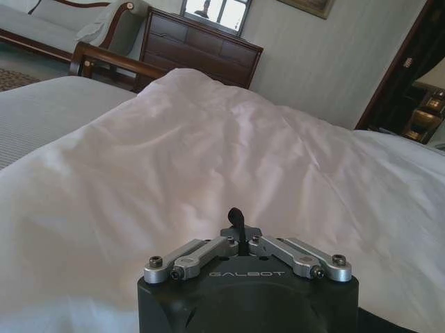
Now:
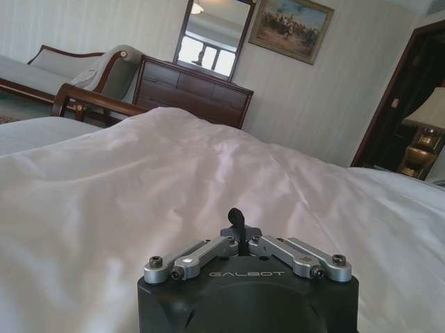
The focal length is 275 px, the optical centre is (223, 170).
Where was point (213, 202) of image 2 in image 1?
[242, 163]
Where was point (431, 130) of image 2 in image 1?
[440, 93]
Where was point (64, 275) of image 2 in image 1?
[160, 213]
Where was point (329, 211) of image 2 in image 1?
[336, 171]
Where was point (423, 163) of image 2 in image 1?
[428, 126]
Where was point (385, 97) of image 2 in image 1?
[398, 56]
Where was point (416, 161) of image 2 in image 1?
[421, 125]
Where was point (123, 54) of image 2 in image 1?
[130, 6]
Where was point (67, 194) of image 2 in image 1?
[139, 156]
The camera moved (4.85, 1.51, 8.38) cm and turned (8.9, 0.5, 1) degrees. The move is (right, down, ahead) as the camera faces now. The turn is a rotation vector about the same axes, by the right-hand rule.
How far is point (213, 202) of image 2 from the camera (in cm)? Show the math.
In image 1: (242, 163)
Lens distortion: small
With the camera's turn undone = (242, 163) rotated by (-8.9, -0.5, -1) degrees = (240, 206)
Shift in x = 240 - 213 = 27 px
Pixels from centre = 240 - 223 = 17 px
Depth = (focal length * move right - pixels from centre * move ahead) / shift = (275 * 4.85 - 17 * 8.38) / 27 = (1333.75 - 142.46) / 27 = 1191.29 / 27 = 44.1 cm
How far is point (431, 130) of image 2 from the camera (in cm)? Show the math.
In image 1: (440, 93)
Lens distortion: small
With the camera's turn undone = (440, 93) rotated by (-8.9, -0.5, -1) degrees = (429, 134)
Shift in y = 134 - 130 = 4 px, too small to triangulate
Depth by eye ~ 215.7 cm
